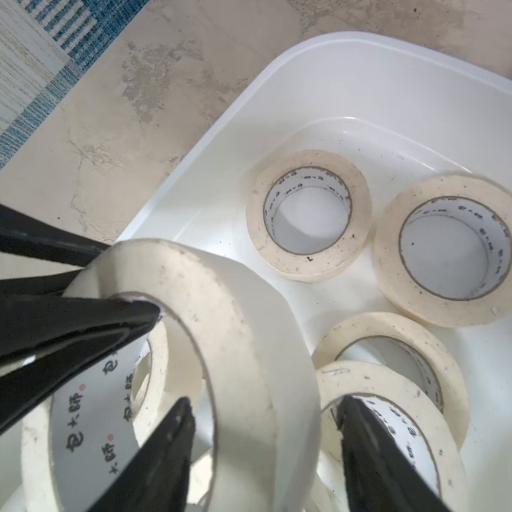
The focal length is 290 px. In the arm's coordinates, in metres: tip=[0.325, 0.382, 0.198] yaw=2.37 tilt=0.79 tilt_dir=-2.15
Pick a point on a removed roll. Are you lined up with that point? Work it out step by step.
Removed roll: pixel (410, 417)
Where the gripper would land if lowered vertically: (309, 376)
Offset right in the picture ≈ 0.066 m
Offset up in the picture ≈ -0.015 m
Picture right, in the arm's axes = (cos(yaw), sin(yaw)) = (cos(2.37), sin(2.37)) = (-0.717, 0.697)
Picture up, in the arm's axes = (-sin(yaw), cos(yaw)) = (-0.697, -0.717)
Move = offset right * picture right + offset up * picture up = 0.066 * (-0.717, 0.697) + (-0.015) * (-0.697, -0.717) = (-0.037, 0.057) m
Goal = tip + move = (0.325, 0.382) + (-0.037, 0.057) = (0.288, 0.439) m
Distance to move = sqrt((-0.037)^2 + 0.057^2) = 0.068 m
Lined up (within 0.02 m)? 0.068 >= 0.02, so no
